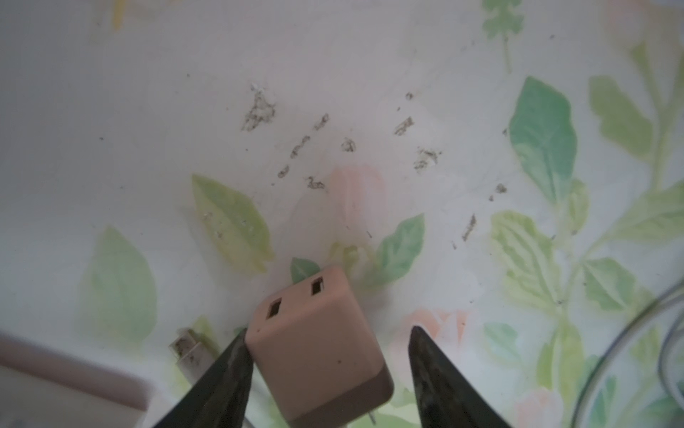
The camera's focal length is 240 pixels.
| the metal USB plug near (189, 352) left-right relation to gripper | left |
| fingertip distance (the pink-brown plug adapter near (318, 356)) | 13 mm |
